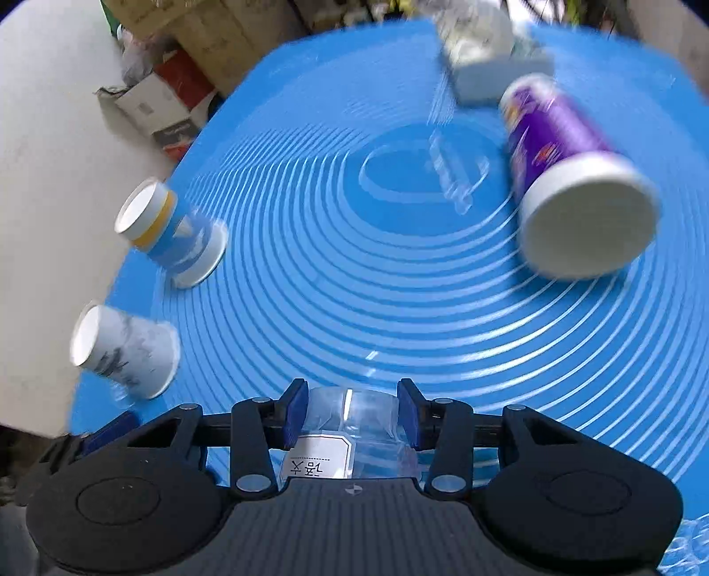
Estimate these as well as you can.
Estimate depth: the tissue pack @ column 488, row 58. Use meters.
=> 0.188 m
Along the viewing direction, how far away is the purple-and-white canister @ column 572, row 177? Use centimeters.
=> 10.7 cm
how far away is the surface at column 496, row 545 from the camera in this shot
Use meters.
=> 0.040 m
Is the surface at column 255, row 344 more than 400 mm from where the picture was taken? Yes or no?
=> No
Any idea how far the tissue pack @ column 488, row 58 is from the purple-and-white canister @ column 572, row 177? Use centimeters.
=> 16.6 cm
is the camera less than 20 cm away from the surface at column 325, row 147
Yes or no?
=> No
